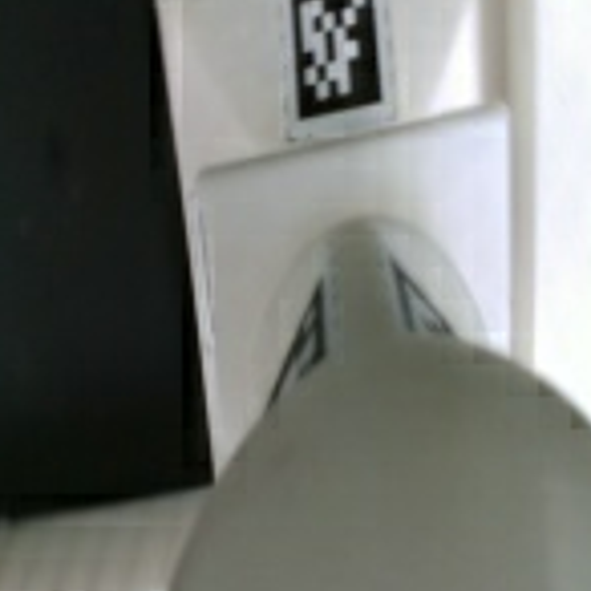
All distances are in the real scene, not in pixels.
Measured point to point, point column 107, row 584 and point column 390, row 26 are 109 mm apart.
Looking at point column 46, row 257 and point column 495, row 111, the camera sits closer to point column 495, row 111.
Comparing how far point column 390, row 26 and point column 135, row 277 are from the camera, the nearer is point column 390, row 26.
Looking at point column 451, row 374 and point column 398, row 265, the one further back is point column 398, row 265.
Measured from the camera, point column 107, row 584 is 171 mm away.
